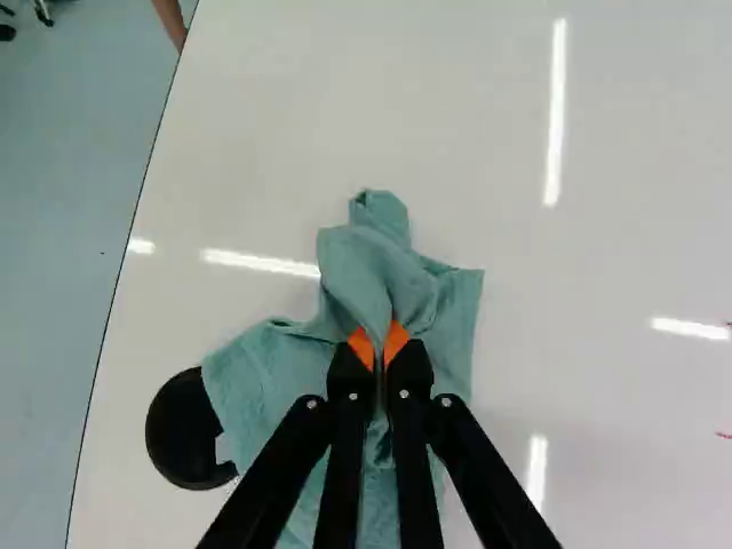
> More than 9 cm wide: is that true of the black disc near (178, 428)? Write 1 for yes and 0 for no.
0
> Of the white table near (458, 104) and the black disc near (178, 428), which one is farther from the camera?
The white table, by depth.
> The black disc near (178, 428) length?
81 mm.
